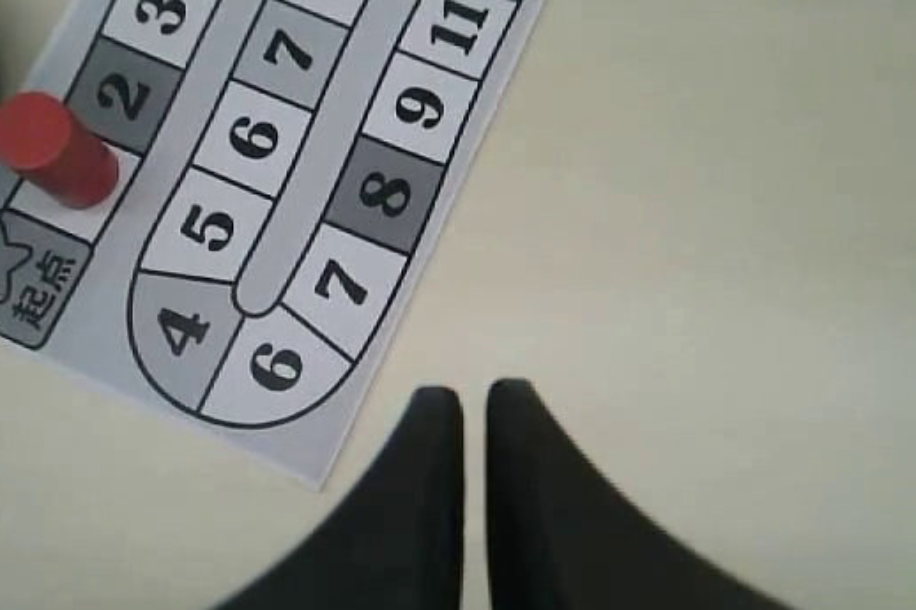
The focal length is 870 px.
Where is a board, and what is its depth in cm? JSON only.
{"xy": [289, 39], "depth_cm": 42.5}
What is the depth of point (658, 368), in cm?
38.7
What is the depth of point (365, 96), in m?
0.42
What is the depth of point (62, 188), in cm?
37.9
